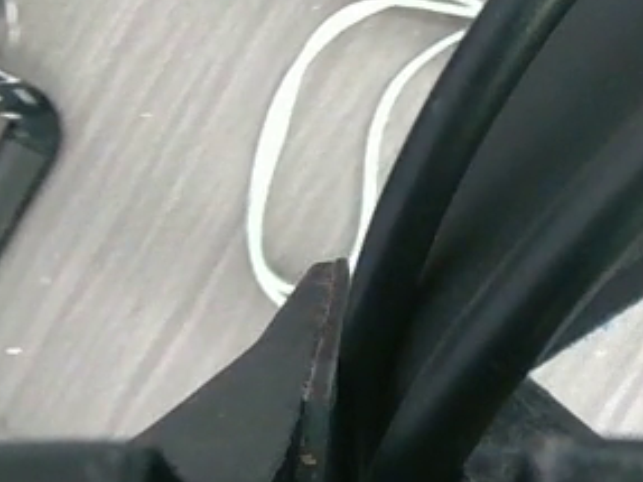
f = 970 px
Q1. Looking at this photo, what's the depth of the point at [422, 16]?
A1. 46.0 cm

Q2. Looking at this photo, what's the depth of the point at [258, 303]?
A2. 47.2 cm

Q3. Looking at this photo, what's the depth of the point at [552, 36]?
A3. 9.3 cm

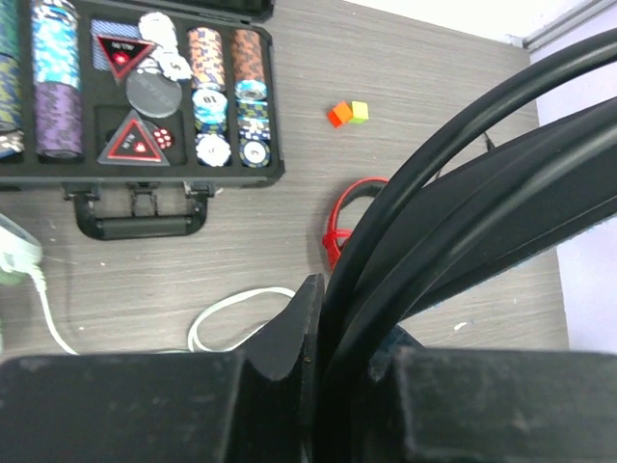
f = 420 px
Q4. Looking at this photo, what's the depth of the point at [482, 310]?
A4. 71.2 cm

Q5. Looking at this photo, what's the depth of the point at [218, 283]?
A5. 54.2 cm

Q6. Looking at this photo, what's the depth of the point at [611, 330]?
A6. 74.1 cm

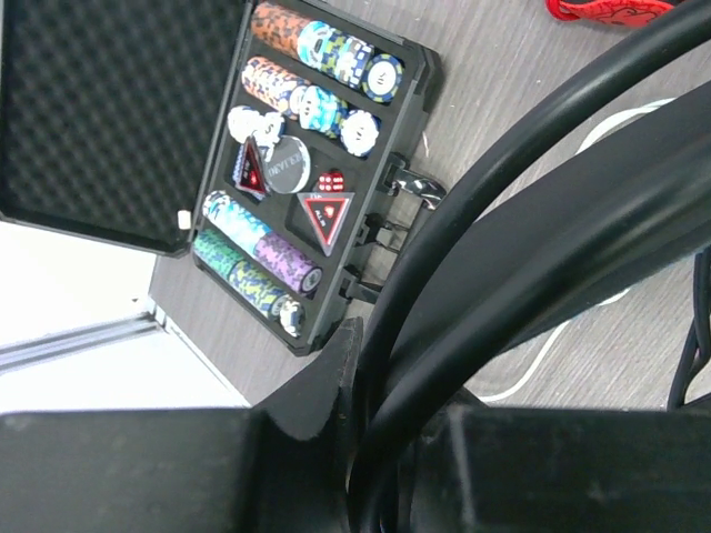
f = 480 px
Q7. Looking at this photo, what's the depth of the point at [677, 71]?
A7. 32.6 cm

Q8. Looking at this photo, what's the depth of the point at [154, 24]?
A8. 49.5 cm

Q9. Looking at this photo, what's the depth of the point at [120, 267]?
A9. 74.7 cm

